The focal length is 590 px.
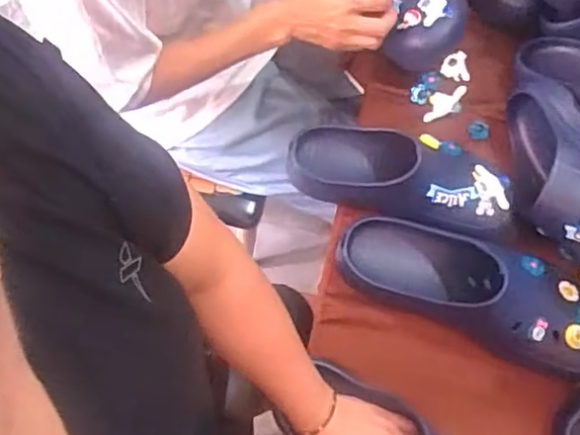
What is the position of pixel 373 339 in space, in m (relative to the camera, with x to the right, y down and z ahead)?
(0.096, 0.140, 0.676)

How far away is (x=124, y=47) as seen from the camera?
62.0 centimetres

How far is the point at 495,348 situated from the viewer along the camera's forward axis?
0.68 meters

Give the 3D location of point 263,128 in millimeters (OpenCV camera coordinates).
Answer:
(-40, -132, 864)

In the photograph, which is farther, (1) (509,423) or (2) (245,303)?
(1) (509,423)

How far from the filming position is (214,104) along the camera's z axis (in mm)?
860

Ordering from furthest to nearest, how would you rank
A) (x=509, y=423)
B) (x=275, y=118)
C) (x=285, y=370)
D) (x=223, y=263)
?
(x=275, y=118), (x=509, y=423), (x=285, y=370), (x=223, y=263)

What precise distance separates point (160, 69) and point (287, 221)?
2.486 ft

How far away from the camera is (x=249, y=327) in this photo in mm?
492

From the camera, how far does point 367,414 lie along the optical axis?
60.1cm

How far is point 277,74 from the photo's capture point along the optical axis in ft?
3.00

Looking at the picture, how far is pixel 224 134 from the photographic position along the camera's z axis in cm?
86.5

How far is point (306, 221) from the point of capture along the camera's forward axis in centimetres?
143.0

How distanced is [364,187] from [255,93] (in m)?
0.28

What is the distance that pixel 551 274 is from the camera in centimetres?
66.0

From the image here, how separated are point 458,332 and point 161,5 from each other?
20.64 inches

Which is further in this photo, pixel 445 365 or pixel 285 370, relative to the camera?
pixel 445 365

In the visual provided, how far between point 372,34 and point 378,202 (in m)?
0.20

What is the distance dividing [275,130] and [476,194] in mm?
317

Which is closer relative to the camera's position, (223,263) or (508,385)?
(223,263)

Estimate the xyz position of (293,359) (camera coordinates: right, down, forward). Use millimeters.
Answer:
(3, 129, 531)

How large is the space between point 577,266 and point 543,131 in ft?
0.54

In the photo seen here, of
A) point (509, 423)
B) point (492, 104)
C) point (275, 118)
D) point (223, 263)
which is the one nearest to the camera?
point (223, 263)
